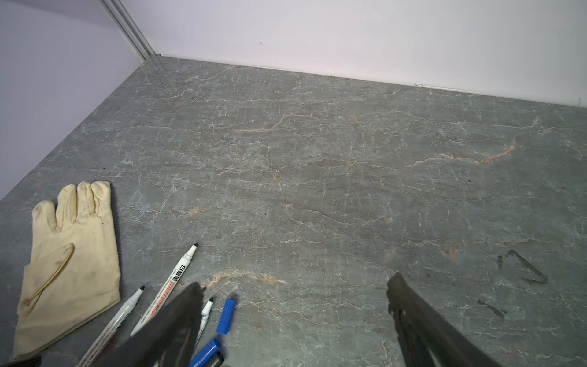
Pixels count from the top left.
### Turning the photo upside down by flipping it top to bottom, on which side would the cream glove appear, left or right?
left

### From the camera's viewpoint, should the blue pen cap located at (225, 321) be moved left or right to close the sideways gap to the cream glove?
left

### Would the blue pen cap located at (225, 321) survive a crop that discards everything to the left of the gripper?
no

